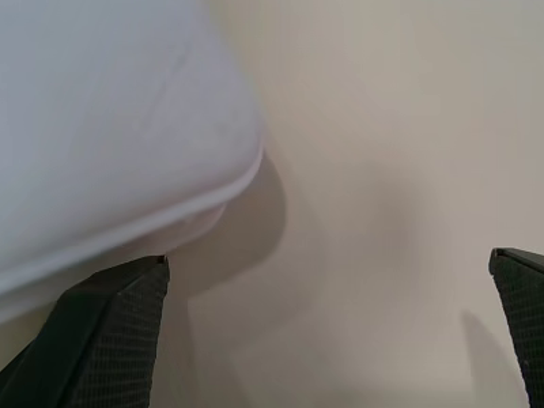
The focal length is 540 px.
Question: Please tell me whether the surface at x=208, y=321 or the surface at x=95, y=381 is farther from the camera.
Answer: the surface at x=208, y=321

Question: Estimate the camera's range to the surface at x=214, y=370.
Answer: 10.2 cm

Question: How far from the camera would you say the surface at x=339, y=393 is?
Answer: 11.0 cm

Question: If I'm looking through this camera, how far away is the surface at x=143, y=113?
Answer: 9.1 cm

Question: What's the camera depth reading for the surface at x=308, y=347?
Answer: 11.1 cm

